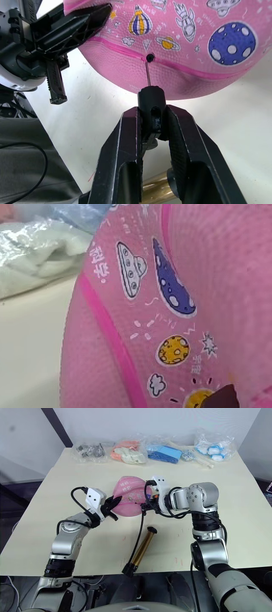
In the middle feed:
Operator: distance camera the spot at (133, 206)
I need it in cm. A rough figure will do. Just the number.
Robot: 15
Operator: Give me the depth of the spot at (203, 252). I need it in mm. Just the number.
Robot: 88
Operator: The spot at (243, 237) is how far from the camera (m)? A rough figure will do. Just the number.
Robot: 0.08
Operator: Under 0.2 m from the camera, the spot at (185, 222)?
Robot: yes
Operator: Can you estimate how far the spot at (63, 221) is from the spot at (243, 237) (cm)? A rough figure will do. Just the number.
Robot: 38
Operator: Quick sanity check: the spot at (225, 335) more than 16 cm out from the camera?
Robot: no
